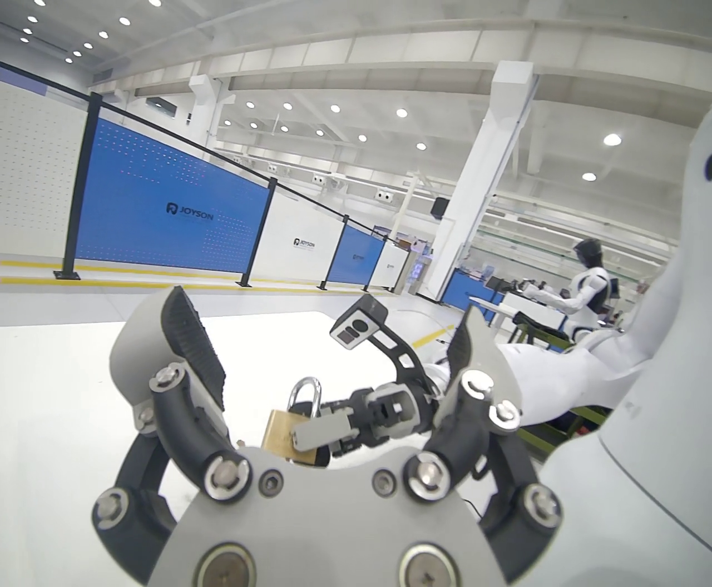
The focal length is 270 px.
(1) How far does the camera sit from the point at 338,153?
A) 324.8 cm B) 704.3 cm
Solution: B
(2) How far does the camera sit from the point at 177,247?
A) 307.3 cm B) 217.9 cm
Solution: B
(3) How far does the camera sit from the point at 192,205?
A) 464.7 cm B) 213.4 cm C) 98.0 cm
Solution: B
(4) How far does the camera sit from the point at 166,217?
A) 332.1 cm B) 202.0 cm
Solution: B
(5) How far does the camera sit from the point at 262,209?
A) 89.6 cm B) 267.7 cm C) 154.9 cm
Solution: B
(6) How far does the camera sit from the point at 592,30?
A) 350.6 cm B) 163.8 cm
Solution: A
